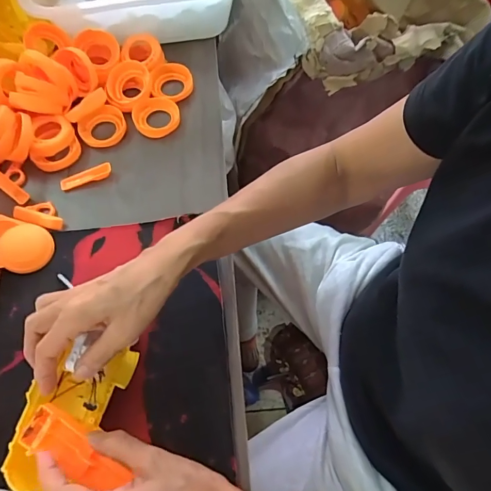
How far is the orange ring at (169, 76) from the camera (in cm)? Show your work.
Edges: (151, 83), (193, 83)
True size ≈ 5.6 cm
Apparent size = 193 − 151 = 42 px
Focal length ≈ 390 px
Distance = focal length × true size / apparent size = 390 × 5.6 / 42 = 52.0 cm
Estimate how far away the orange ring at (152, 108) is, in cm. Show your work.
Edges: (131, 117), (180, 117)
True size ≈ 6.3 cm
Apparent size = 180 − 131 = 49 px
Distance = focal length × true size / apparent size = 390 × 6.3 / 49 = 50.1 cm
